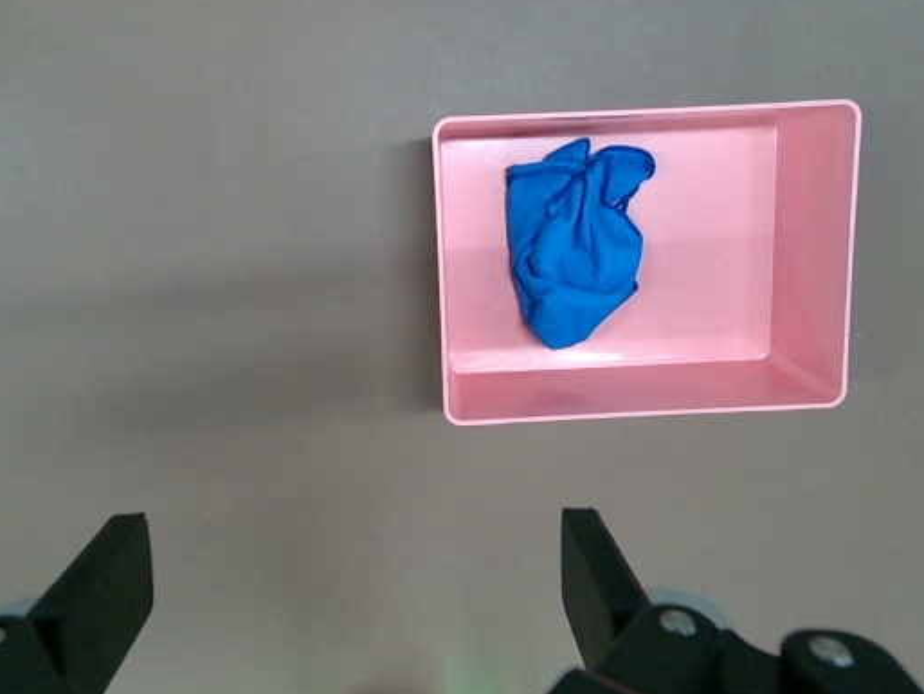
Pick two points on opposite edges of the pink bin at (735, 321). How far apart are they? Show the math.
Real size ≈ 33.2 cm
Edge pixels: (440, 272), (850, 253)
Apparent size = √((850 - 440)² + (272 - 253)²) = 410 px
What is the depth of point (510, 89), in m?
0.611
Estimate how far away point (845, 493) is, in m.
0.674
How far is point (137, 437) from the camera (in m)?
0.667
